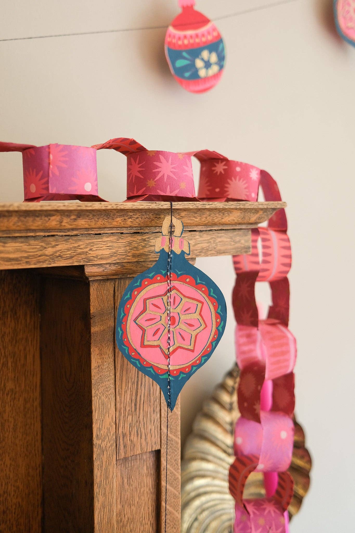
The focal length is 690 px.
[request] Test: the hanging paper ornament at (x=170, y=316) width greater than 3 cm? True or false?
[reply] True
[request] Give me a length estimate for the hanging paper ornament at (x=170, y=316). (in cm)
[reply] 12.7
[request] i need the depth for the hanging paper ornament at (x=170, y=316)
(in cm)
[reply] 46.4
